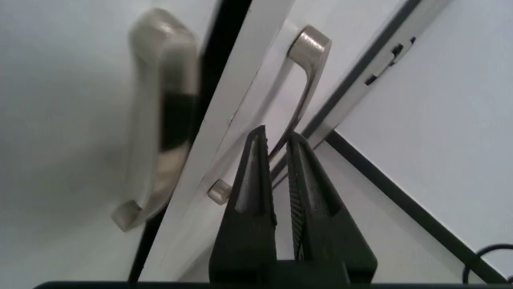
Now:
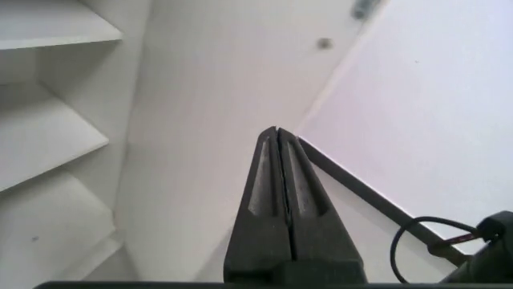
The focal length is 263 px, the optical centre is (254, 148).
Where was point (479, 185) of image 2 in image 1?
out of view
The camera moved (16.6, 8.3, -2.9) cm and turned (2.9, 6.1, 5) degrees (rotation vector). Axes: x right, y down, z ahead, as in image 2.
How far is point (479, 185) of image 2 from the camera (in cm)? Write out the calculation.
In image 1: out of view, so can't triangulate
Depth by eye ≈ 53.5 cm
